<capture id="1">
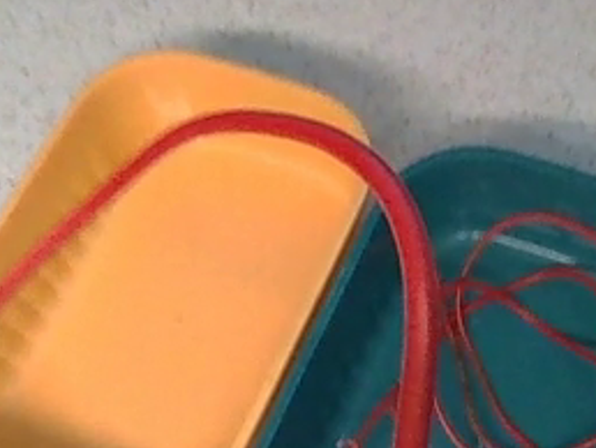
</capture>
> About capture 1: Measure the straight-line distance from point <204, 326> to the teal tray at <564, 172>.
They're about 20.0 cm apart.
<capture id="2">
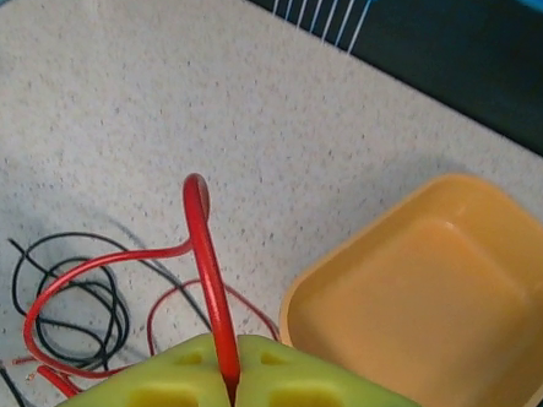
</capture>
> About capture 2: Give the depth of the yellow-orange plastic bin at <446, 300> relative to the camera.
About 44.1 cm.
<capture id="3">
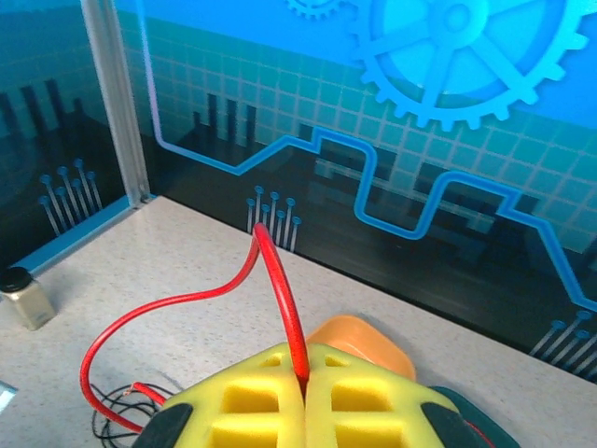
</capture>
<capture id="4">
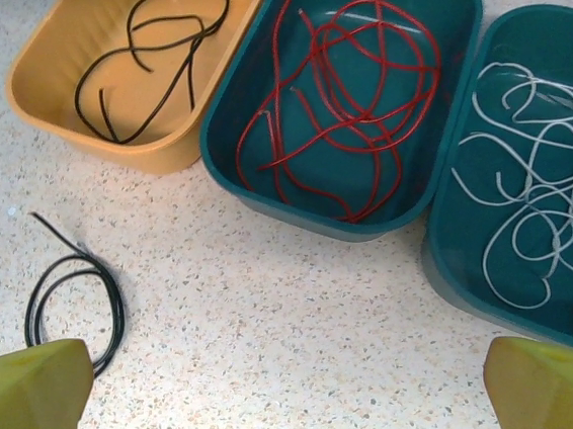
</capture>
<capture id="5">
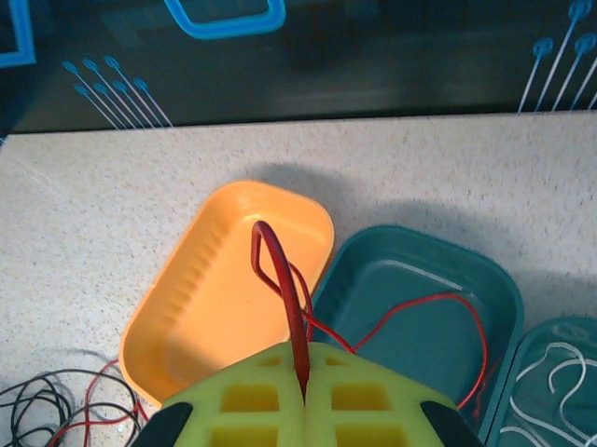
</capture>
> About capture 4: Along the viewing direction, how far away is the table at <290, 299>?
Approximately 29.7 cm.
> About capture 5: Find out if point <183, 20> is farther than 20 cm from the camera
yes
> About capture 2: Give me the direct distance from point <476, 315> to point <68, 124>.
Looks like 42.6 cm.
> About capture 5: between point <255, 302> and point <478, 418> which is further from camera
Point <255, 302> is more distant.
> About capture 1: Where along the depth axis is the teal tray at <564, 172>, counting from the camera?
Looks like 41.9 cm.
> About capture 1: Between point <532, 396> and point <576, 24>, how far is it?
Around 23.6 cm.
